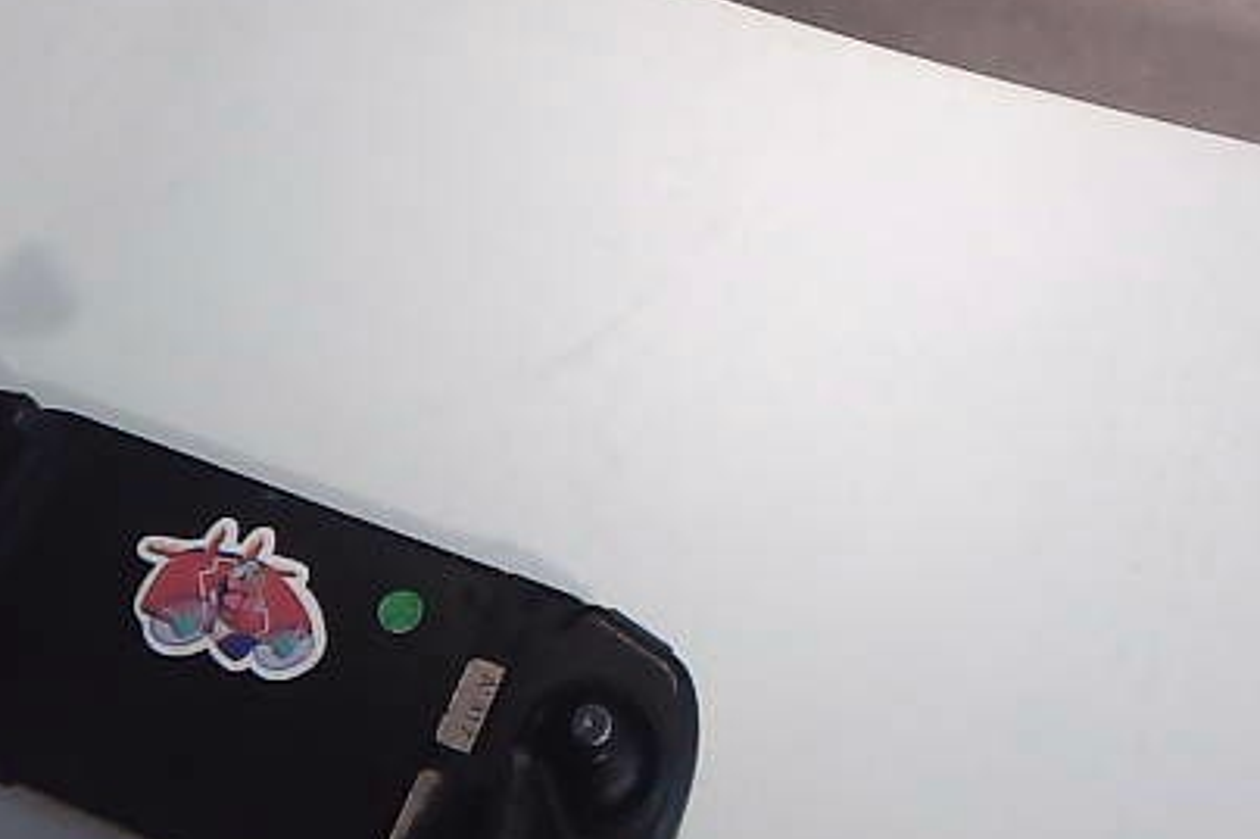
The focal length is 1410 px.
the reddish logo grasp width: 0.041 meters.
